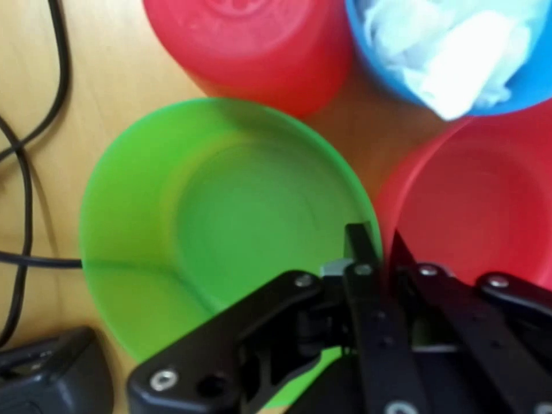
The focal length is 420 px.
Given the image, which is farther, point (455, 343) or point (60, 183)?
point (60, 183)

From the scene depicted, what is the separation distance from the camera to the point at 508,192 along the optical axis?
191 millimetres

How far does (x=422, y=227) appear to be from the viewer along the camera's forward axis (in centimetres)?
19.9

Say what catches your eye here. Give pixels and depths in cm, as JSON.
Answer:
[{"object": "pink bowl", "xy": [517, 195], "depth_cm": 19.1}, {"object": "green bowl", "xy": [231, 207], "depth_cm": 20.3}]

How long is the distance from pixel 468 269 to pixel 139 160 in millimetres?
159

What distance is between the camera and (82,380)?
0.203m

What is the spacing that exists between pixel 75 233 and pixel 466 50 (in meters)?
0.197

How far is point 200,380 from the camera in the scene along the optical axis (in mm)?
85

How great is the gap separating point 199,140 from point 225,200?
3.3cm

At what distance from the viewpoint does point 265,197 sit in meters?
0.199

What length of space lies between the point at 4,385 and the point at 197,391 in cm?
15.5

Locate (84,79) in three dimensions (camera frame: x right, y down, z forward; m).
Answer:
(-0.091, -0.061, 0.206)

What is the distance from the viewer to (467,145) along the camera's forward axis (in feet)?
0.612

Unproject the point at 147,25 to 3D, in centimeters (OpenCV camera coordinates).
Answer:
(-6.0, -8.5, 19.9)

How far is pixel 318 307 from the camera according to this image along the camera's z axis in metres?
0.118

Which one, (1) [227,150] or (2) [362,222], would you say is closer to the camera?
(2) [362,222]

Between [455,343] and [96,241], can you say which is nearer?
[455,343]

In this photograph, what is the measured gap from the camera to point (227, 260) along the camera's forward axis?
8.23 inches
